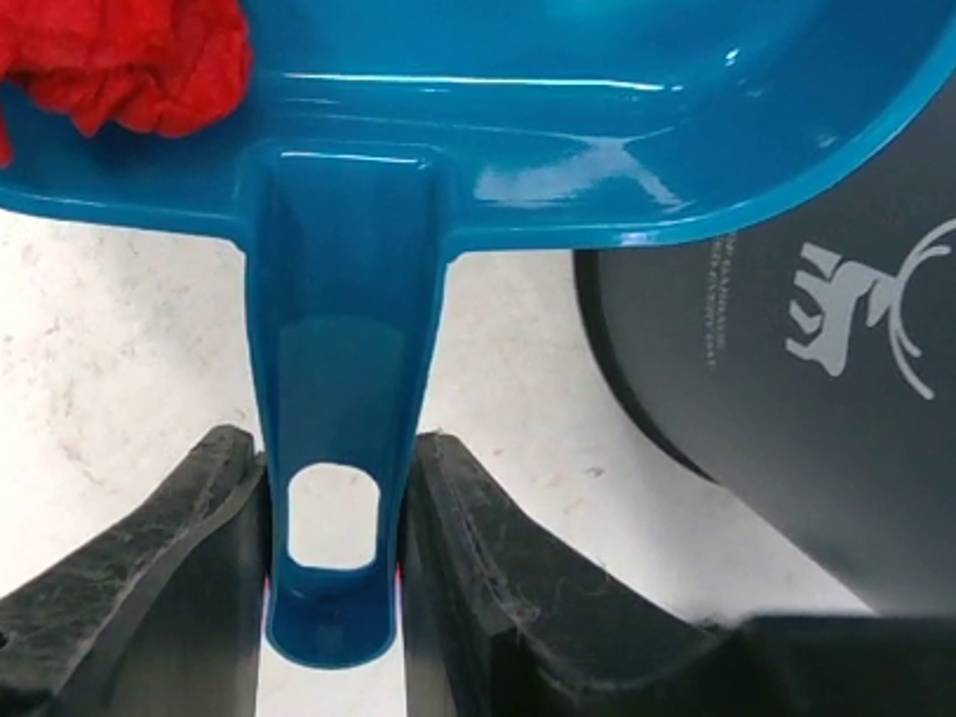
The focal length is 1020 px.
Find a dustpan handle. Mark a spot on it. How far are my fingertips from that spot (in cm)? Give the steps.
Where the fingertips would meet: pixel (331, 451), depth ≈ 14.9 cm
Dustpan handle: pixel (341, 243), depth ≈ 10.8 cm
Ahead = object depth - fingertip depth = 10.8 - 14.9 = -4.1 cm
Right of the fingertips ≈ 0.2 cm
Down from the fingertips ≈ -2.7 cm
Distance = √(ahead² + right² + down²) = √((-4.1)² + 0.2² + (-2.7)²) = 4.9 cm
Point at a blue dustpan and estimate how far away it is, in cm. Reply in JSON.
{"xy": [583, 66], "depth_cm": 11.6}
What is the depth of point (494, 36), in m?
0.115
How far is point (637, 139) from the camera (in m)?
0.114
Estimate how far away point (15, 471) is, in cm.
36.7
